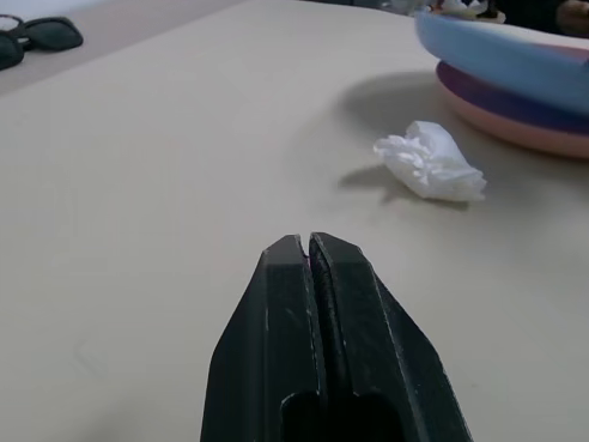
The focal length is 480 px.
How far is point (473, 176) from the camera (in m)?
0.268
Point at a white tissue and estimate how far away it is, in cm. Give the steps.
Position in the image: (424, 158)
Edge pixels: (409, 187), (457, 147)
Size in the image = √((457 - 409)² + (187 - 147)²) = 62 px
Real size ≈ 3.7 cm
Depth = focal length · real size / size in the image = 480 · 3.7 / 62 = 28.6 cm
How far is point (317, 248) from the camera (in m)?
0.083
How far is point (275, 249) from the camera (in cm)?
8.7
